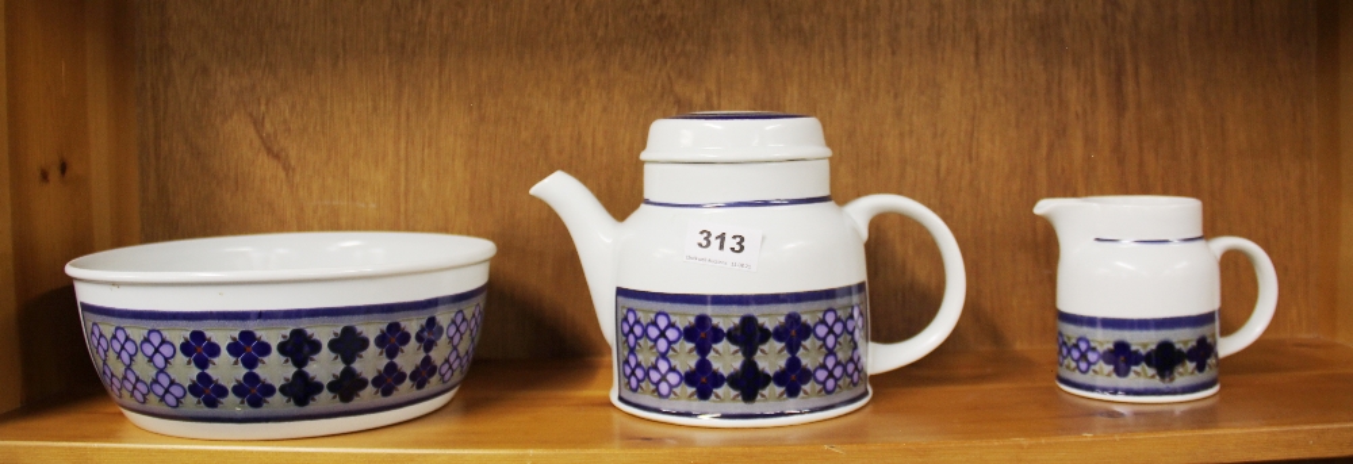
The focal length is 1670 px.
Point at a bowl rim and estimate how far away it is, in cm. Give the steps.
Pixel: (284, 276)
Edges: (65, 268), (495, 252)
Apparent span = √((495 - 65)² + (268 - 252)²) = 430 px
True span ≈ 23.0 cm
Distance = focal length · true span / apparent span = 1670 · 23.0 / 430 = 89.3 cm
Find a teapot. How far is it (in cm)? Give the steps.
Pixel: (742, 275)
Edges: (535, 186), (928, 352)
Apparent span = √((928 - 535)² + (352 - 186)²) = 427 px
True span ≈ 23.6 cm
Distance = focal length · true span / apparent span = 1670 · 23.6 / 427 = 92.3 cm
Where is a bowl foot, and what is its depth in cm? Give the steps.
Pixel: (290, 425)
Edges: (133, 422), (449, 401)
Apparent span = √((449 - 133)² + (422 - 401)²) = 317 px
True span ≈ 17.1 cm
Distance = focal length · true span / apparent span = 1670 · 17.1 / 317 = 90.1 cm
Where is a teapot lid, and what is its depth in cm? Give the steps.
Pixel: (735, 138)
Edges: (648, 140), (821, 137)
Apparent span = √((821 - 648)² + (140 - 137)²) = 173 px
True span ≈ 9.6 cm
Distance = focal length · true span / apparent span = 1670 · 9.6 / 173 = 92.7 cm
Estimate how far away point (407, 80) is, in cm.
110.4
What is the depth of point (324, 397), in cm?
89.6
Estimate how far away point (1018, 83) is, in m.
1.104
